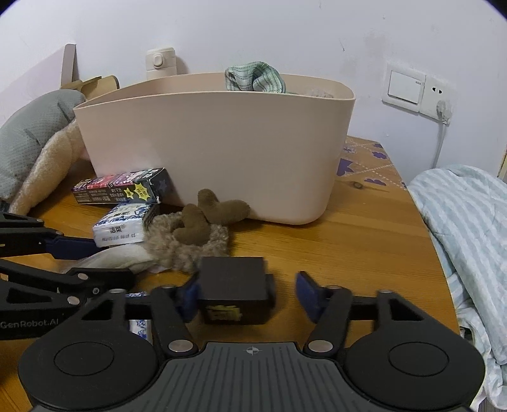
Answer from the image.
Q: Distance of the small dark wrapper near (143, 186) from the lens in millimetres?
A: approximately 181 millimeters
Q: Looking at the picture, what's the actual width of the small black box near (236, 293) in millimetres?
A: approximately 38 millimeters
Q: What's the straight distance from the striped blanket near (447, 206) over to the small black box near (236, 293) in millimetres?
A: approximately 308 millimeters
